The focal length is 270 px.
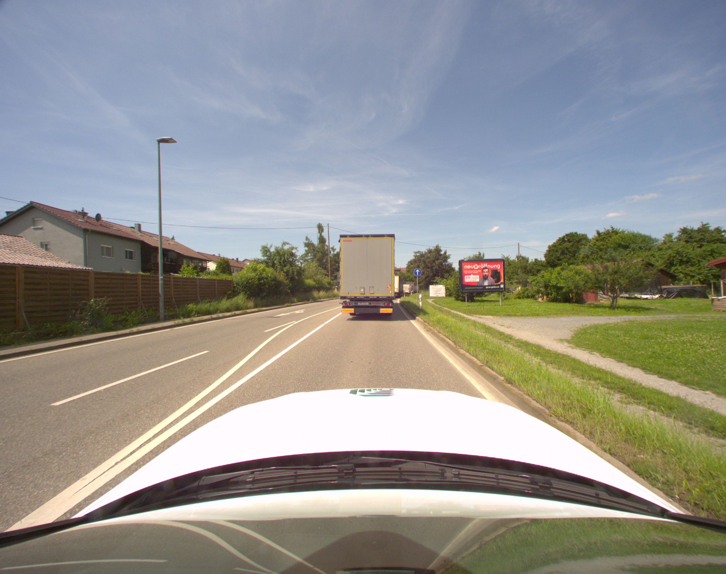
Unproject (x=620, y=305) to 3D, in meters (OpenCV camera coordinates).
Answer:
(20.68, 1.59, 22.23)

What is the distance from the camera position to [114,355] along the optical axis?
636 centimetres

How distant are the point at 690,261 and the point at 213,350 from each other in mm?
52617

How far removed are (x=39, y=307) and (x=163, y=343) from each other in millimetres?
3997

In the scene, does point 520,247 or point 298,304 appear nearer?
point 298,304

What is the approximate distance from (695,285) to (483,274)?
92.0 feet

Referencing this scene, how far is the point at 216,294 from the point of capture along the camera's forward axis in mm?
17052

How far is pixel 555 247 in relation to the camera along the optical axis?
5984 cm

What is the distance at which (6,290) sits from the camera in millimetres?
7310

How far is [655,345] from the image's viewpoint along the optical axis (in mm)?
7464

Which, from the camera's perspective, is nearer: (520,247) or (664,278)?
(664,278)

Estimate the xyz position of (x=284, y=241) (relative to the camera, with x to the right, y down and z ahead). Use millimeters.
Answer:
(-9096, -4669, 29386)

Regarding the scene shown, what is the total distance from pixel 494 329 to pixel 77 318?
49.3 feet

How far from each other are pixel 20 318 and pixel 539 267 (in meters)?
71.0

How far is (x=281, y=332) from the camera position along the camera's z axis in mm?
9491

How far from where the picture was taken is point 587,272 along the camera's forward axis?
77.3 feet

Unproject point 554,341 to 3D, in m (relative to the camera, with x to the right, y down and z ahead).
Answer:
(6.20, 1.84, 9.03)

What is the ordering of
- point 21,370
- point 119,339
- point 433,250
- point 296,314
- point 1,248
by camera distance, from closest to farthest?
1. point 21,370
2. point 119,339
3. point 296,314
4. point 1,248
5. point 433,250

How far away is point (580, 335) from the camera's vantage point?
31.0 feet

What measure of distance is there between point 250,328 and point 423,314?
25.7 ft

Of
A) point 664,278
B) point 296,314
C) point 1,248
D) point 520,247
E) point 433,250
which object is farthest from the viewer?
point 520,247

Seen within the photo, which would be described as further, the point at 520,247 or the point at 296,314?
the point at 520,247

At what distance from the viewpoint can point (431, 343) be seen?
23.9 feet
